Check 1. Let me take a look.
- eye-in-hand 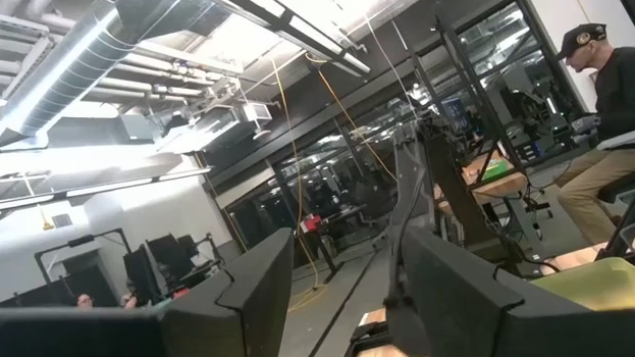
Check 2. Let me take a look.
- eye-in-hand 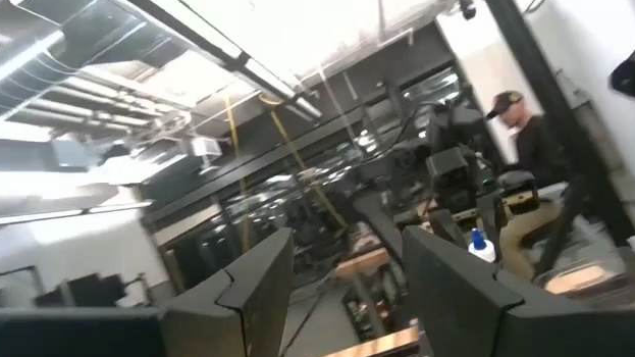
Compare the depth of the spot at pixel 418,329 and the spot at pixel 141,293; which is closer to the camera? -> The spot at pixel 418,329.
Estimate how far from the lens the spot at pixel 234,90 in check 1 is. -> 4.43 meters.
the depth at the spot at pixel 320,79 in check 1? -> 4.91 meters.
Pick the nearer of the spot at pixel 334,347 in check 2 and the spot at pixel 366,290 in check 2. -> the spot at pixel 366,290 in check 2
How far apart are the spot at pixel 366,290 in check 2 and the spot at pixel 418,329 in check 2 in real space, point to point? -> About 1.29 meters apart.
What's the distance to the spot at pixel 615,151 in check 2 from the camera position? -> Somewhere near 3.60 meters.
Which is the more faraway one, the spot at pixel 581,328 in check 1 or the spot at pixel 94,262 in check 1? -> The spot at pixel 94,262 in check 1 lies farther out.
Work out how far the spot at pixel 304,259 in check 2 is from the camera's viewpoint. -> Roughly 4.83 meters.
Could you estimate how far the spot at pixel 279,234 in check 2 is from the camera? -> I'd say 0.10 meters.
